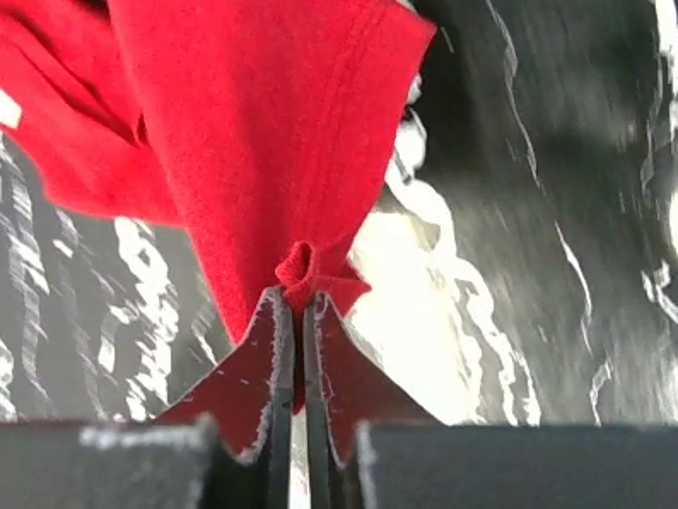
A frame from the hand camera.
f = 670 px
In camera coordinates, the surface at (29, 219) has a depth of 42 centimetres.
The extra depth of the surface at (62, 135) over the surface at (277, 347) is 25 centimetres.
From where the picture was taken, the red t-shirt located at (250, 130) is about 22 centimetres away.
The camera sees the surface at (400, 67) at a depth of 23 centimetres.
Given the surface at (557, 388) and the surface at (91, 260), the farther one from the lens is the surface at (91, 260).
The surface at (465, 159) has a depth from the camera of 29 centimetres.
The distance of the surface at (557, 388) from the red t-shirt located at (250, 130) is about 18 centimetres.
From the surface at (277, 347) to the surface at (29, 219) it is 36 centimetres.
